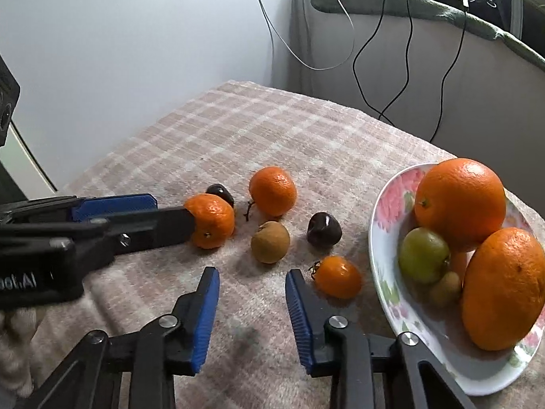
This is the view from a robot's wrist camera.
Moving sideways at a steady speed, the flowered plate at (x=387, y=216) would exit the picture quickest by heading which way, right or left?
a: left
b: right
b: right
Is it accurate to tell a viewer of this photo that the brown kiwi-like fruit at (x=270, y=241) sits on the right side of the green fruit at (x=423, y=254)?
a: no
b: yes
a: no
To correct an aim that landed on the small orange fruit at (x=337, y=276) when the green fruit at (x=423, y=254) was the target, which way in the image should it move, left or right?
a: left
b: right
b: right
